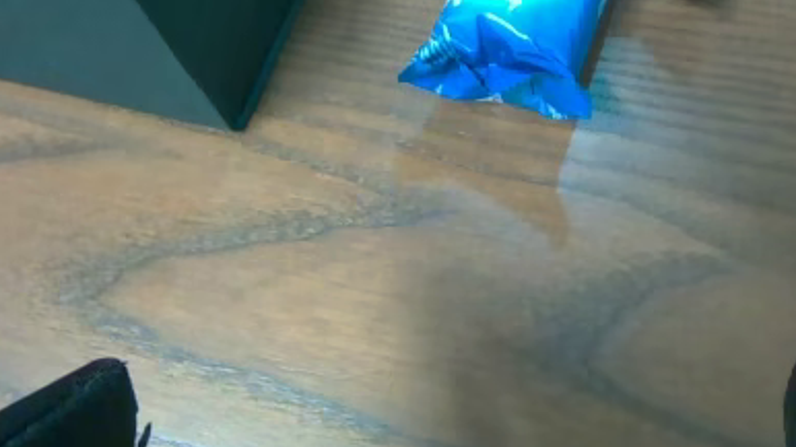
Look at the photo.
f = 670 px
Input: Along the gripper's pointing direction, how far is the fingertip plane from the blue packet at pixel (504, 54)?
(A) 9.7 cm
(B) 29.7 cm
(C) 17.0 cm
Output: A
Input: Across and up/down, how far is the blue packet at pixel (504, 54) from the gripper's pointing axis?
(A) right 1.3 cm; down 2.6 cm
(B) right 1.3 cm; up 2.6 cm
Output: B
